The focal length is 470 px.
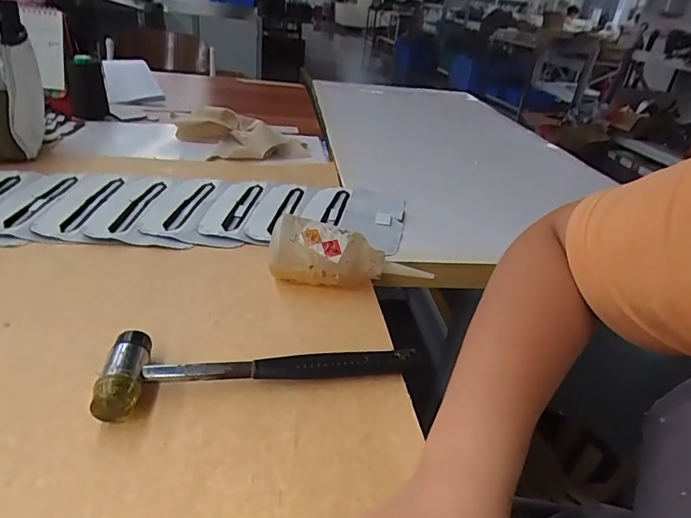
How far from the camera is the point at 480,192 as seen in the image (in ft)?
3.730

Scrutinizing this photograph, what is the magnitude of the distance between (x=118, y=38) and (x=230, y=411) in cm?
273.7

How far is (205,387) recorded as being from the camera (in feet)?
1.151

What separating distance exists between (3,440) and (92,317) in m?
0.130

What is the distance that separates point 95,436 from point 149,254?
237 millimetres

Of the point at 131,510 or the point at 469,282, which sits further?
the point at 469,282

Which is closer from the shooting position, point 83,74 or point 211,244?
point 211,244

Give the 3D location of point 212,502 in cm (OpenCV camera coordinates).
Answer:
(-7.9, 14.4, 27.8)

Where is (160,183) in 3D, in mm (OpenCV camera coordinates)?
(-258, -106, 653)

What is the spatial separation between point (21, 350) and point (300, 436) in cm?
23.7

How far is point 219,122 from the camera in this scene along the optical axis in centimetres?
84.9

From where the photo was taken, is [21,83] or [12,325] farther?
[21,83]

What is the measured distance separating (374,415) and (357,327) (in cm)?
10.4

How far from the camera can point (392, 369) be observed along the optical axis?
0.372 m

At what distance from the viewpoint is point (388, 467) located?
0.996 ft

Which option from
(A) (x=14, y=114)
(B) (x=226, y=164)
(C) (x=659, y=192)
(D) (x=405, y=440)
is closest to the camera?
(C) (x=659, y=192)

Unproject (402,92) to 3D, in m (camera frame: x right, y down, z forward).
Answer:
(0.176, -0.513, 1.438)

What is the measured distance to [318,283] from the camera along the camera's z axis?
0.475 m

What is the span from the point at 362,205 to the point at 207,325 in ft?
1.075

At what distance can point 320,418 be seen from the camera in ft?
1.109

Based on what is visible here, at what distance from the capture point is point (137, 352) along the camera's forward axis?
1.131 feet

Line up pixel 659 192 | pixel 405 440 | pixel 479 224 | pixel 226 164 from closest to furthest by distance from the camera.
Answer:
pixel 659 192 → pixel 405 440 → pixel 226 164 → pixel 479 224

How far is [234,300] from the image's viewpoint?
0.453 m
